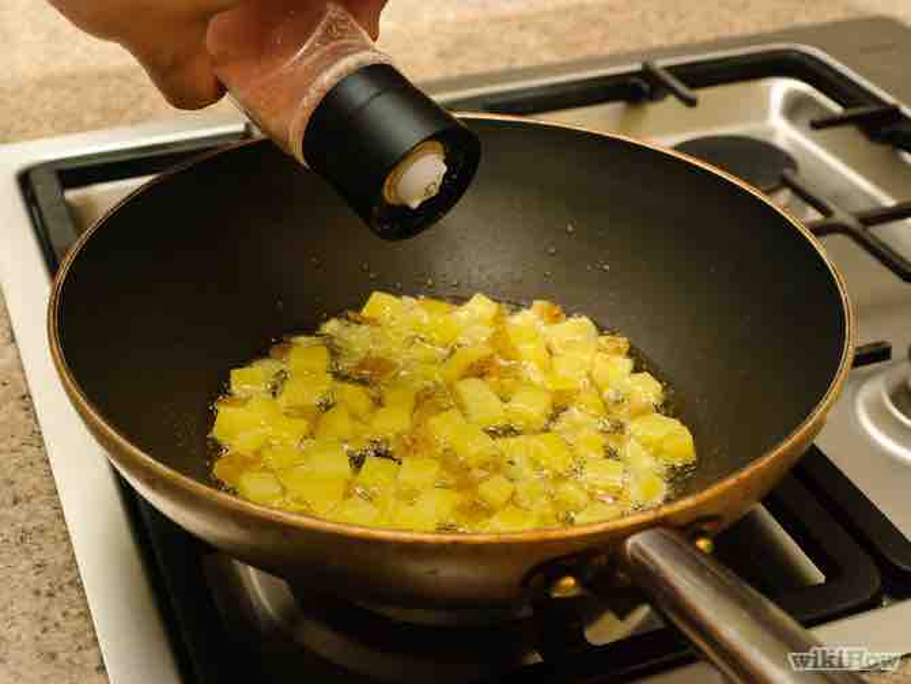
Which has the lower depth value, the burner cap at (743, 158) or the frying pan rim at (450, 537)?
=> The frying pan rim, by the look of it.
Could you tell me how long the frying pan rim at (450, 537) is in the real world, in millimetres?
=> Looks like 247 mm.
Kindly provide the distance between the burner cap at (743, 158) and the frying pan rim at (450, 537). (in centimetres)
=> Just about 40.4 cm.
